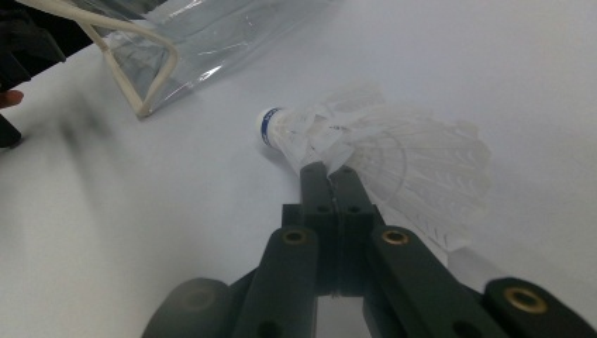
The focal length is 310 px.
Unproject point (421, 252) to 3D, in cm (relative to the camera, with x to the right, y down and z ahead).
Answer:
(2.7, 1.8, 6.5)

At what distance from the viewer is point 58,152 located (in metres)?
0.283

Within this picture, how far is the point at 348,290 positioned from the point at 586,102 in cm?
16.6

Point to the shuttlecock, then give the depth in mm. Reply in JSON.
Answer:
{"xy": [366, 149], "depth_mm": 134}

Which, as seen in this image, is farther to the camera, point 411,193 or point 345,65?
point 345,65

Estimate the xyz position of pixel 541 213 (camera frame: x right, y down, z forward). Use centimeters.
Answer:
(10.3, 1.9, 12.9)

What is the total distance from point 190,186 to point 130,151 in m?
0.085

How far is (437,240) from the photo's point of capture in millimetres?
115

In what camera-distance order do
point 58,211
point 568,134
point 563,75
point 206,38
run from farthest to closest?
point 206,38
point 58,211
point 563,75
point 568,134

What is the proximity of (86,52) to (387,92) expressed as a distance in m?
0.434

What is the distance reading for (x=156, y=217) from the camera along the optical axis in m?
0.194

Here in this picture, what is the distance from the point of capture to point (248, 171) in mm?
195

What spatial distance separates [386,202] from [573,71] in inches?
5.53

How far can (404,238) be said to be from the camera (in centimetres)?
7.2

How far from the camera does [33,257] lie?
20.9 centimetres

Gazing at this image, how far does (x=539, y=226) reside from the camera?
0.126m

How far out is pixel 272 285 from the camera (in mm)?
57
